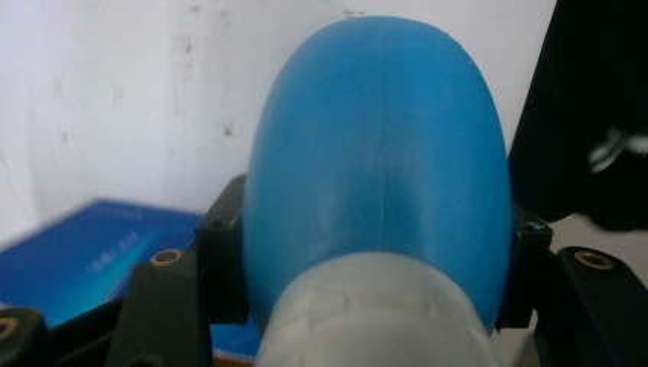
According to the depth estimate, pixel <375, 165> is 7.0 centimetres from the camera.
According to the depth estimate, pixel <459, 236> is 6.9 centimetres from the camera.
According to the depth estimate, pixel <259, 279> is 7.4 centimetres from the camera.
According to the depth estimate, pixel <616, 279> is 6.6 centimetres from the camera.
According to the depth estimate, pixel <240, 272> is 7.9 centimetres from the camera.
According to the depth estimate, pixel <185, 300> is 5.9 centimetres from the camera.
